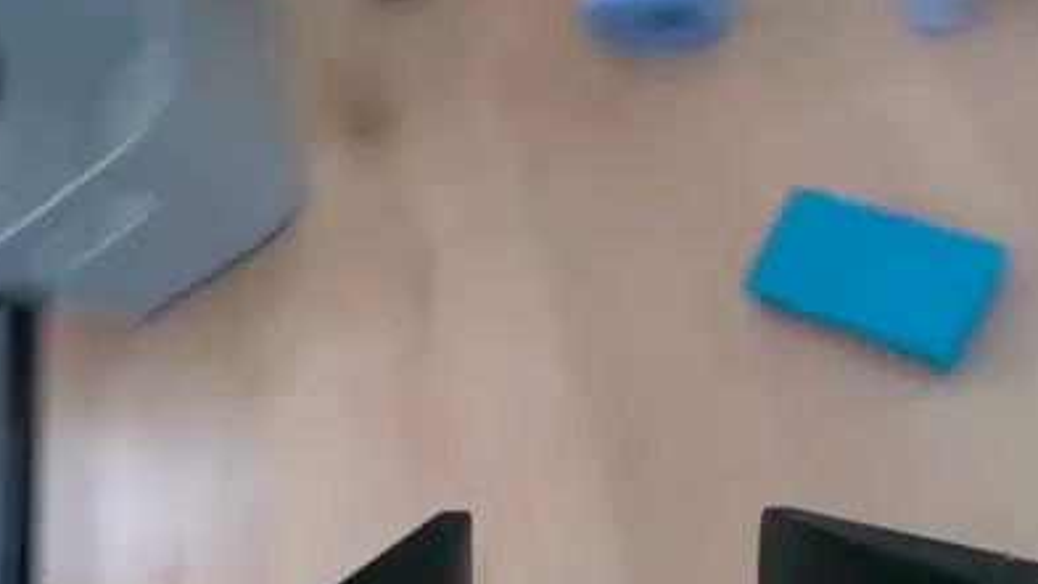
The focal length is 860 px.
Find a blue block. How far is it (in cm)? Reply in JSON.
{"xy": [886, 276], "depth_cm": 23.4}
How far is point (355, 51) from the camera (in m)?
0.393
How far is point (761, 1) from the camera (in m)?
0.298
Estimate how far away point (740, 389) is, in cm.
26.1
